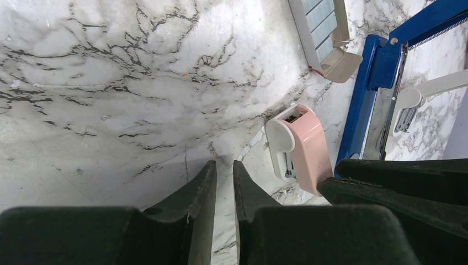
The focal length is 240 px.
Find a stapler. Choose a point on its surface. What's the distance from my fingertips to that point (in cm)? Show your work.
Where the fingertips would meet: at (224, 165), depth ≈ 14.9 cm
Stapler: at (293, 129), depth ≈ 15.1 cm
Forward = object depth - fingertip depth = 15.1 - 14.9 = 0.2 cm
Right of the fingertips ≈ 4.3 cm
Down from the fingertips ≈ -2.3 cm
Distance = sqrt(forward^2 + right^2 + down^2) = sqrt(0.2^2 + 4.3^2 + (-2.3)^2) = 4.9 cm
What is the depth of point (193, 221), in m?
0.064
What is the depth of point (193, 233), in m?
0.065
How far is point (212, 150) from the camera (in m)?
0.149
